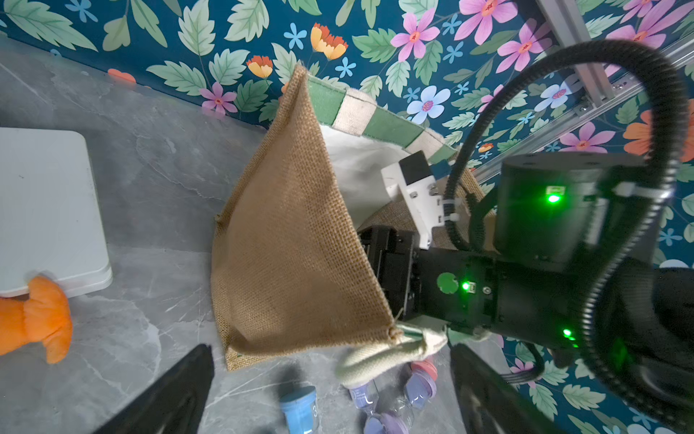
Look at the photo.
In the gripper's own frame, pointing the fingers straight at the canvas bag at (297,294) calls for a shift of 1.0 in to the left and 1.2 in down.
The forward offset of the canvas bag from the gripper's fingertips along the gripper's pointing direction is 2.5 in.
